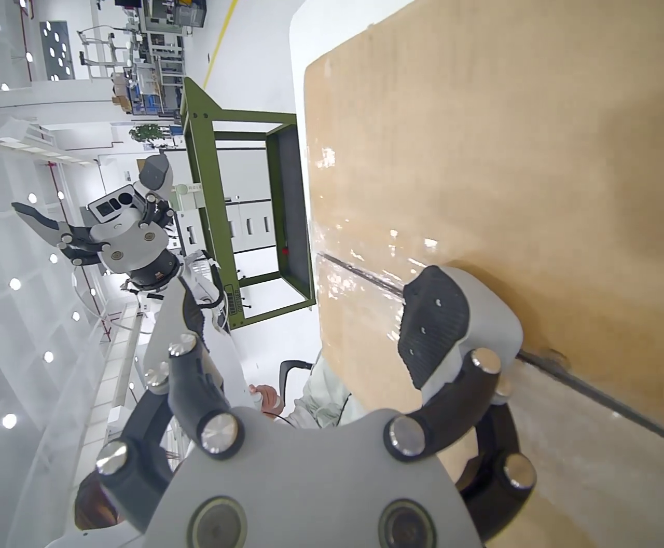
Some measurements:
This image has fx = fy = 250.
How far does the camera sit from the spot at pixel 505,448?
Roughly 6.5 centimetres from the viewpoint.
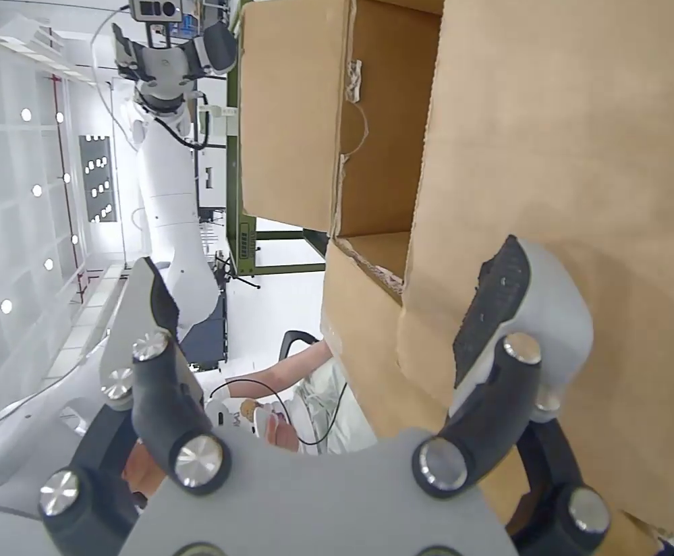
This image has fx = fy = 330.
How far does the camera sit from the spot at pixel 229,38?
Roughly 37.1 centimetres from the viewpoint.
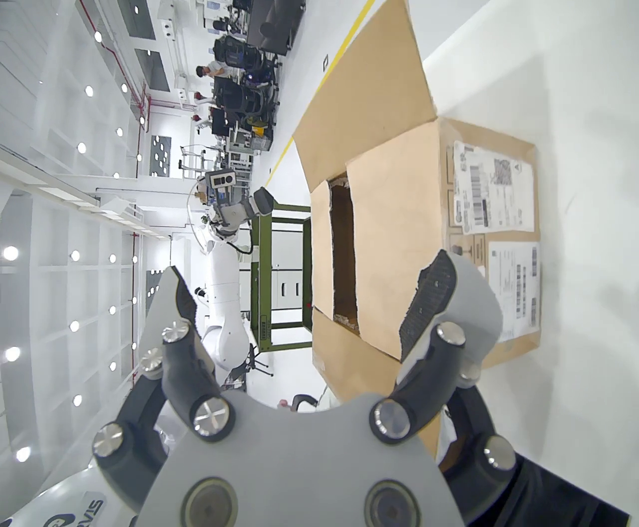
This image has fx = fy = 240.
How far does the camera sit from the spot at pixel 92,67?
Roughly 420.1 centimetres from the viewpoint.
